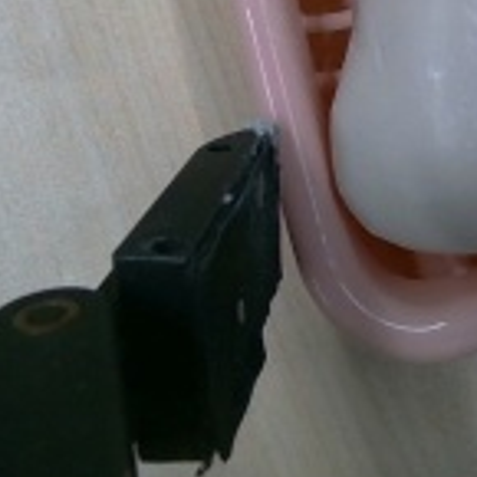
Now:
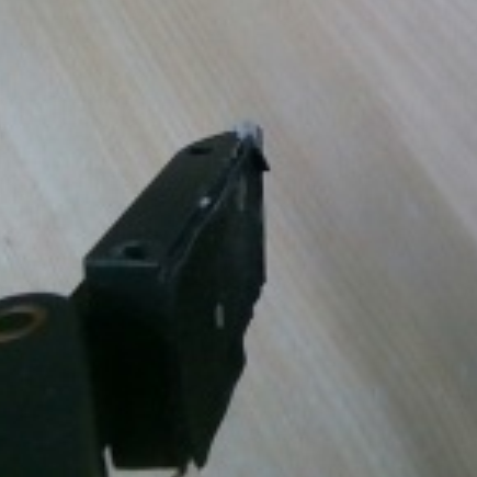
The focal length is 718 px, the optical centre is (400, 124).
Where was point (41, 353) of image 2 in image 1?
on the gripper
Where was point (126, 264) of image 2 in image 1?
on the gripper
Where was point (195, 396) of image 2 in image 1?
on the gripper
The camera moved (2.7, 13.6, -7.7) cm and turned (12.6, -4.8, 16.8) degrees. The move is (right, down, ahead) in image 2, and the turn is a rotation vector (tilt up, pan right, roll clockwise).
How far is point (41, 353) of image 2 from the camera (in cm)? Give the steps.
In image 1: it moves with the camera, so can't triangulate
Depth by eye ≈ 6.1 cm
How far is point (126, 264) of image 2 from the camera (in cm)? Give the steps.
In image 1: it moves with the camera, so can't triangulate
Depth by eye ≈ 6.6 cm
